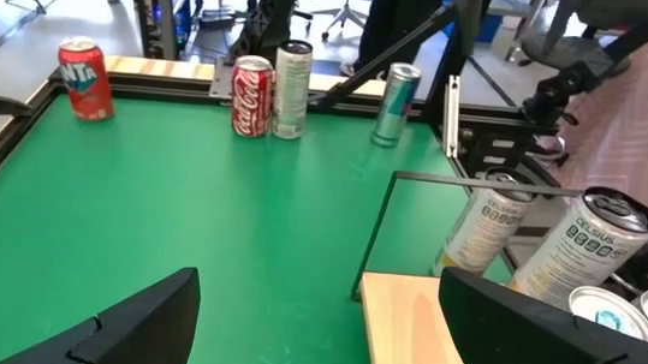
**Forward gap along the approach axis between gripper tips and the white-topped can @ (595, 304)?**
approximately 0.123 meters

**Work out how much the end effector should move sideways and vertically to point at the white-topped can @ (595, 304).**
right: 0.194 meters and down: 0.085 meters

